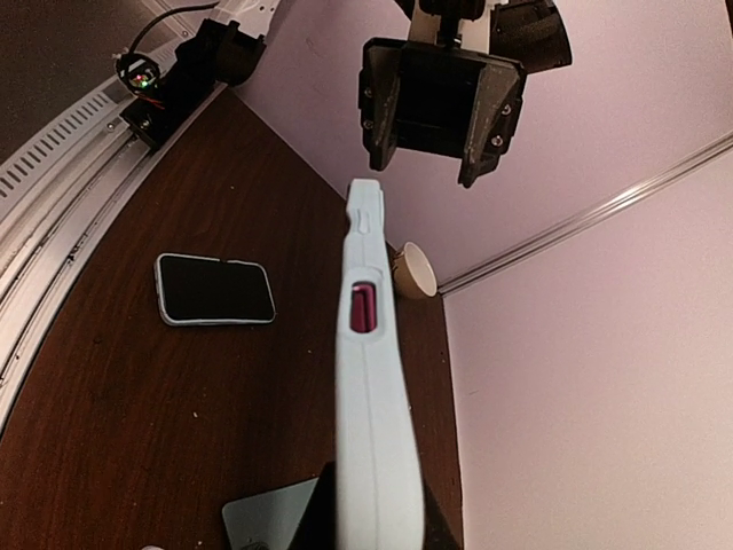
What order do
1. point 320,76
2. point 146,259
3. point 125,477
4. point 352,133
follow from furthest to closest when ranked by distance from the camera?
point 352,133 → point 320,76 → point 146,259 → point 125,477

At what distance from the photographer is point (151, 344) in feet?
1.040

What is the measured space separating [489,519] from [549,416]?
22.9 cm

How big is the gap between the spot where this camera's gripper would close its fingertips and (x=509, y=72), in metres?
0.201

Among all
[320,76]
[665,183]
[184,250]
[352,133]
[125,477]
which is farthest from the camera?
[665,183]

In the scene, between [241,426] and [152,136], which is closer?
[241,426]

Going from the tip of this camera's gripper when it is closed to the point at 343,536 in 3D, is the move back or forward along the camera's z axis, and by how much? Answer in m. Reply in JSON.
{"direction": "back", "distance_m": 0.049}

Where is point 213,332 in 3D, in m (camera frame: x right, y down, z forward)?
(-0.167, 0.064, 0.383)

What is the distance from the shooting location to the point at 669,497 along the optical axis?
432mm

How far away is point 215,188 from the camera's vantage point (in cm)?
47.7

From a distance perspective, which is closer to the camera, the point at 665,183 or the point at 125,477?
the point at 125,477

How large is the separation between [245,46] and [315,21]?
221 millimetres

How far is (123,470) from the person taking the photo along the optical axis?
9.47 inches

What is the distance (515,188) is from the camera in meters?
0.815

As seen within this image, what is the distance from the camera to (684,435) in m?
0.474

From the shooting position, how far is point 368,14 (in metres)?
0.544

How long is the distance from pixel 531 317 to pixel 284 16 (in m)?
0.783

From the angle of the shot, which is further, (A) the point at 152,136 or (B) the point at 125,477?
(A) the point at 152,136

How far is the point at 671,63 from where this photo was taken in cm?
55.3

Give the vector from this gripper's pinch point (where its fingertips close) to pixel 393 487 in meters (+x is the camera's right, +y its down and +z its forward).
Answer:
(0.001, -0.026, -0.045)

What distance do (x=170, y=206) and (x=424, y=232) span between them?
0.620 m

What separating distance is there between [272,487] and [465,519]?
1.555 ft

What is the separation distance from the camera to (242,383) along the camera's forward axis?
1.268ft

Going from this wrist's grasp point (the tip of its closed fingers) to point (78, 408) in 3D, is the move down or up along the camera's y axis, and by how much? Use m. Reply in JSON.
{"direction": "down", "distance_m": 0.053}

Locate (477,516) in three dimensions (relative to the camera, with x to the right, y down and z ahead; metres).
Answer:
(0.200, 0.465, 0.623)

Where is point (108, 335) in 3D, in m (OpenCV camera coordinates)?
(-0.230, 0.055, 0.283)

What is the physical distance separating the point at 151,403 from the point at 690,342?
836 millimetres
